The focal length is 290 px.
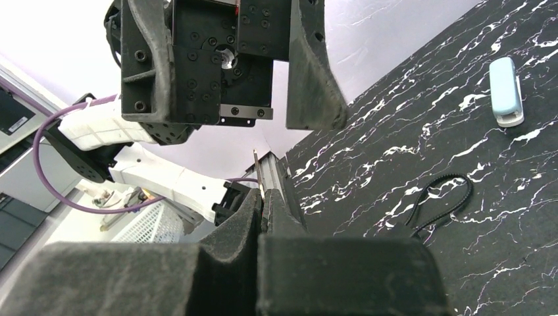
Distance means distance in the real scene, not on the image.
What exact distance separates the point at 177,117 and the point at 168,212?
709mm

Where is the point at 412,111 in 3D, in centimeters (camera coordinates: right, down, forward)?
(25.9, -9.6, 55.4)

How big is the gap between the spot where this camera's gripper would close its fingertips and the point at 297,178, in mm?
518

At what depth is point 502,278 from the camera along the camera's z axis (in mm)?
293

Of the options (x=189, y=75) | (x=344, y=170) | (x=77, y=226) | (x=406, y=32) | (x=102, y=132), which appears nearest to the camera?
(x=189, y=75)

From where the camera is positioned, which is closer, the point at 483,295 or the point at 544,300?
the point at 544,300

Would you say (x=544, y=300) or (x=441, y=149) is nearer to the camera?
(x=544, y=300)

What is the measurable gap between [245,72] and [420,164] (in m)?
0.358

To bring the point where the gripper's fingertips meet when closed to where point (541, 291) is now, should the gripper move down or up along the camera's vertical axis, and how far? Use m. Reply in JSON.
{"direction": "down", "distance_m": 0.106}

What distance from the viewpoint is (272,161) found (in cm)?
79.6

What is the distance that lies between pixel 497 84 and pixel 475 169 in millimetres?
129

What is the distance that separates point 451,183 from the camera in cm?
40.1

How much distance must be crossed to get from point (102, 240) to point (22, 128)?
63.5 cm

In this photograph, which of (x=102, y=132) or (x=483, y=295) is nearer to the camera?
(x=483, y=295)

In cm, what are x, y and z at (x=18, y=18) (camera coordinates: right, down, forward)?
(-53.5, -29.3, 58.2)

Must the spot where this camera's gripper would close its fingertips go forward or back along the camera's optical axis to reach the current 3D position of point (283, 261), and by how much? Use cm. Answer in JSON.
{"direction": "back", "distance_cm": 11.8}

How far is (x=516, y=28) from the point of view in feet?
1.701

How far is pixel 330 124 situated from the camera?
0.155 meters

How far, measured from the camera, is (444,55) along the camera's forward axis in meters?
0.603

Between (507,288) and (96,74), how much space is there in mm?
818

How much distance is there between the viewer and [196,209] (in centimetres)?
49.5

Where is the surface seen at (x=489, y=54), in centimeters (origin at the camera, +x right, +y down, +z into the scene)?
(38.6, -19.6, 51.9)

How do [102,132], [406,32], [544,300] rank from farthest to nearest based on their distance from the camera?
[406,32]
[102,132]
[544,300]

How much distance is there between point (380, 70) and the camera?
0.721 metres

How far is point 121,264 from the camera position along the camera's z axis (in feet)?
0.103

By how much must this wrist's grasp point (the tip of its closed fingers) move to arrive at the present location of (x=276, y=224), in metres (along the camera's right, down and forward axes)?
(0.007, 0.003, -0.059)

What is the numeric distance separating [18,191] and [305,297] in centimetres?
111.3
